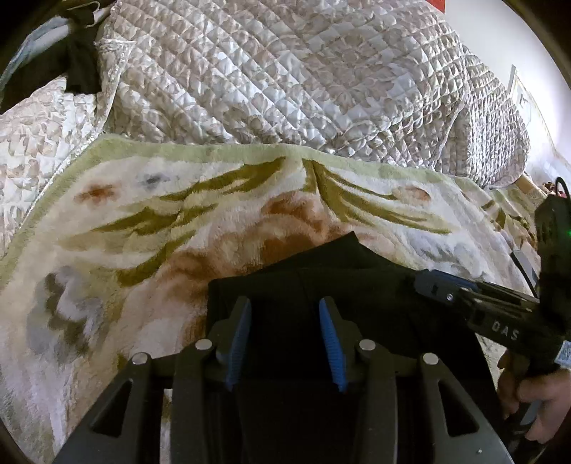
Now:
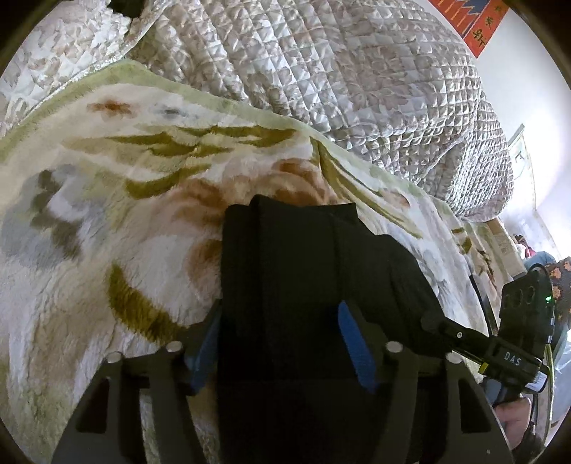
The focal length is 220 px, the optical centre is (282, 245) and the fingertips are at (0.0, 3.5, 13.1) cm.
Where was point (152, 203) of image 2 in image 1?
[145, 288]
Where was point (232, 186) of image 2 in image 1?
[219, 248]
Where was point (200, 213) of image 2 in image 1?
[188, 289]
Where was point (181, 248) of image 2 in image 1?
[173, 330]
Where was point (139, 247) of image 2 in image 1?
[137, 335]
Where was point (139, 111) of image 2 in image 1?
[122, 190]
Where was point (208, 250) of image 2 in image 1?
[198, 328]
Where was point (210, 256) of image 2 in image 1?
[200, 333]
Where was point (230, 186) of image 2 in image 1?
[216, 249]
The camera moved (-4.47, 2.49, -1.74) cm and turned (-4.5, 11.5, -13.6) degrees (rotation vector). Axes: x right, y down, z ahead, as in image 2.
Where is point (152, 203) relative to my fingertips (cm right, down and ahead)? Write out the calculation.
Same point in image 1: (145, 288)
Lens distortion: too large to triangulate
Depth by eye ≈ 14.1 cm
Right of the camera ≈ -9.6 cm
Down from the camera ≈ -3.1 cm
Offset = (right, down, depth) - fingertips = (-9.6, -3.1, 14.1) - (0.0, 3.5, 13.1) = (-9.6, -6.6, 1.0) cm
Would closing now pinch that exact spot? no
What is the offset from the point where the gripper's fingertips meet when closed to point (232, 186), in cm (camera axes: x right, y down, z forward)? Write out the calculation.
Same point in image 1: (219, 248)
Lens distortion: small
Without the rotation = (219, 248) rotated by (4.5, -11.5, 13.6) degrees = (171, 209)
Disparity in x = 171 - 232 = -61 px
Pixels from centre = 171 - 282 = -111 px
Depth = (focal length * move right - pixels from centre * move ahead) / disparity = (220 * (-4.47) - (-111) * (-1.74)) / (-61) = (-983.4 - 193.14) / (-61) = -1176.54 / (-61) = 19.3 cm
Right of the camera ≈ -4.6 cm
Down from the camera ≈ -5.4 cm
Offset = (right, down, depth) - fingertips = (-4.6, -5.4, 19.3) - (0.0, 3.5, 13.1) = (-4.6, -8.9, 6.2) cm
Would closing now pinch that exact spot? no
